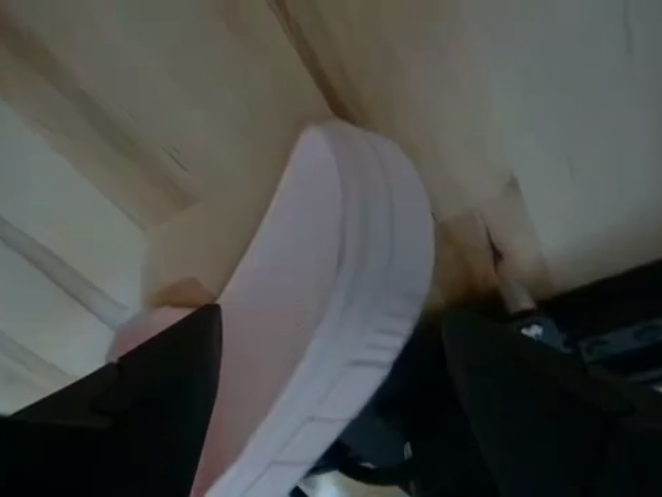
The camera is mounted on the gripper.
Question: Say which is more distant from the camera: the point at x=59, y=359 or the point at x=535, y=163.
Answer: point at x=59, y=359

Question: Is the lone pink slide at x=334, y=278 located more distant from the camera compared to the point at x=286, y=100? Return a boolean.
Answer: false

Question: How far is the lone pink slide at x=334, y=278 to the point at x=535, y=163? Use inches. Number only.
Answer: 4.0

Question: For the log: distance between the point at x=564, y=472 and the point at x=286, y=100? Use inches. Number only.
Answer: 4.6

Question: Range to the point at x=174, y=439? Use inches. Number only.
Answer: 2.9

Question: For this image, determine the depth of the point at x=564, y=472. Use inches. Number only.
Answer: 2.7

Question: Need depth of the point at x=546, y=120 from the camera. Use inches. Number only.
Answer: 6.0

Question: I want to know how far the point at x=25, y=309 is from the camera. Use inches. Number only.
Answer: 7.5

